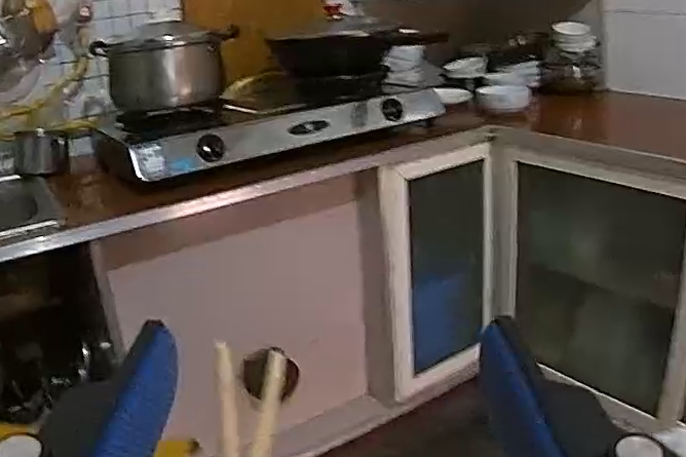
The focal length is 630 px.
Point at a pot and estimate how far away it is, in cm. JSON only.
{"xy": [170, 64], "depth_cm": 119.2}
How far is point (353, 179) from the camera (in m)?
1.31
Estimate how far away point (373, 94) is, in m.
1.38
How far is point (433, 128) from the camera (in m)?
1.42
